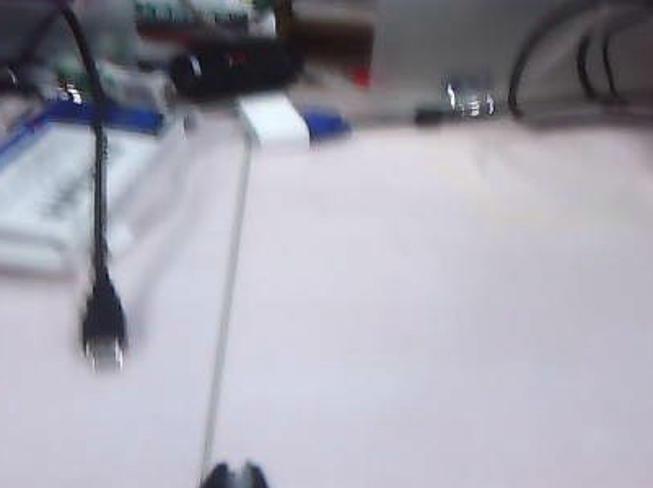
The range from the camera to the spot at (228, 358) is 14 inches.
Measured from the camera, the farther of the spot at (443, 61) and the spot at (222, 163) is the spot at (443, 61).
The spot at (344, 178) is at a depth of 20 inches.
The spot at (552, 298) sits 16 inches from the camera.
The picture puts the spot at (637, 274) at a depth of 17 inches.
The picture puts the spot at (179, 199) at a depth of 19 inches.
The estimated distance from the spot at (344, 178) to the spot at (179, 199) is 5 inches.
